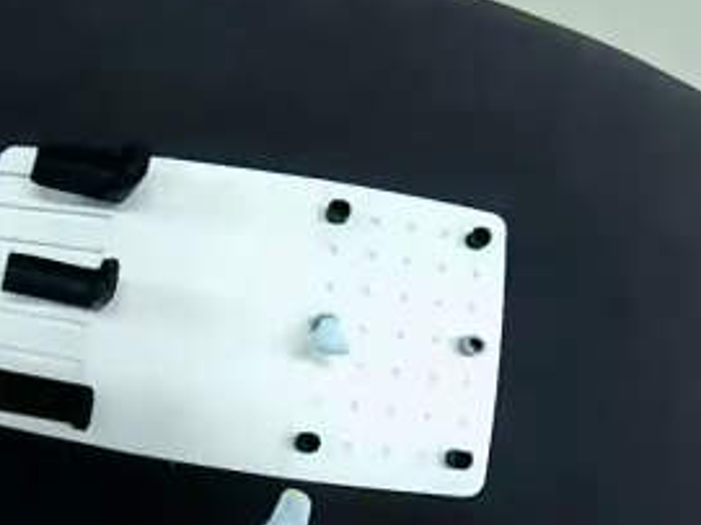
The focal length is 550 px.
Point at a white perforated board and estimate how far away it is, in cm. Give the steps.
Pixel: (200, 365)
Edges: (211, 465), (256, 171)
Size in the image = √((256 - 211)² + (465 - 171)²) = 297 px
Actual size ≈ 15.7 cm
Depth = focal length · actual size / size in the image = 550 · 15.7 / 297 = 29.1 cm
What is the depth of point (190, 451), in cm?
26.7
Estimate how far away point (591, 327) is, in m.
0.29
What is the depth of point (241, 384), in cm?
27.3
